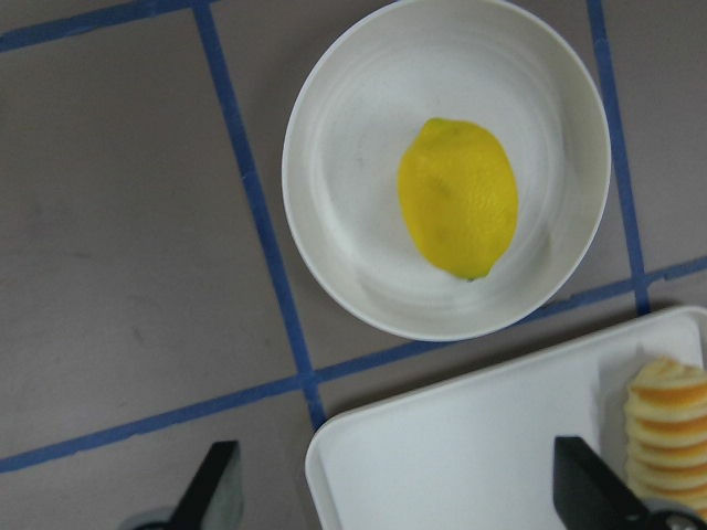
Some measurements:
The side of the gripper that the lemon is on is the right.
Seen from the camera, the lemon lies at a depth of twenty-six centimetres.
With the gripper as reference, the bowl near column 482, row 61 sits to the right.
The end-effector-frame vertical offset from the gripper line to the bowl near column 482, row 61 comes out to sixteen centimetres up.
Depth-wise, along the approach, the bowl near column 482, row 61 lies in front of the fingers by seventeen centimetres.
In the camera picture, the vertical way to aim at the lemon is up.
